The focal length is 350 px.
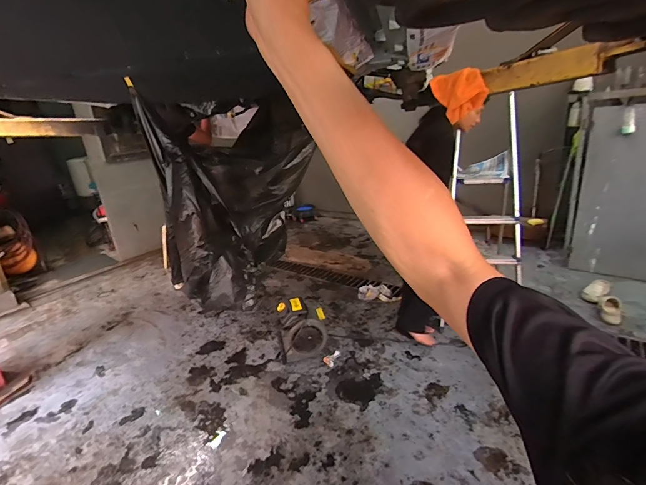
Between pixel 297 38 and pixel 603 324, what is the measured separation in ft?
7.23

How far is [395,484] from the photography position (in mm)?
1182

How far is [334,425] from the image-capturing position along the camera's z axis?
142.0cm

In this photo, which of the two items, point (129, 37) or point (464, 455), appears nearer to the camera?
point (464, 455)

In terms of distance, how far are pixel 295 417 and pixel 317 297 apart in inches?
38.28

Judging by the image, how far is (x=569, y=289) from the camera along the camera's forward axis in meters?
2.03

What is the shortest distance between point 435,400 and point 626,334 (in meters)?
1.05

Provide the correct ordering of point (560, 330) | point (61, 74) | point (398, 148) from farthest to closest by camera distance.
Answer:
point (61, 74), point (398, 148), point (560, 330)

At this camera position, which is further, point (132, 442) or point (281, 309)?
point (281, 309)

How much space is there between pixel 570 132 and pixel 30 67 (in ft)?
9.82

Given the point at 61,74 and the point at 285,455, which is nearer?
the point at 285,455

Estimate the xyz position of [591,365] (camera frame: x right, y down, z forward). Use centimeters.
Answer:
(17.5, 8.0, 22.7)

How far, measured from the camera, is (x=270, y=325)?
6.908 feet

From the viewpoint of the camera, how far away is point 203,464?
1.30 m

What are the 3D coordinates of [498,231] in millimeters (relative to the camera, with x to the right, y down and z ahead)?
(1322, -82, 2618)

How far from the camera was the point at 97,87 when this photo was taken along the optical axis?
1.62m

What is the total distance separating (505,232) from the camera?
8.559 ft

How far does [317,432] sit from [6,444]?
50.27 inches

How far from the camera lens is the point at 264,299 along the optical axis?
2.42 meters

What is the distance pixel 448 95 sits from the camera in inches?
46.86

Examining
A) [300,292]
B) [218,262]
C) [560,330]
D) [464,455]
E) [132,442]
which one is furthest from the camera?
[300,292]

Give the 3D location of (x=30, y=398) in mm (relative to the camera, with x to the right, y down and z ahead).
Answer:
(-1410, 751, 1678)

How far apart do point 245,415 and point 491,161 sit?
181.4 cm
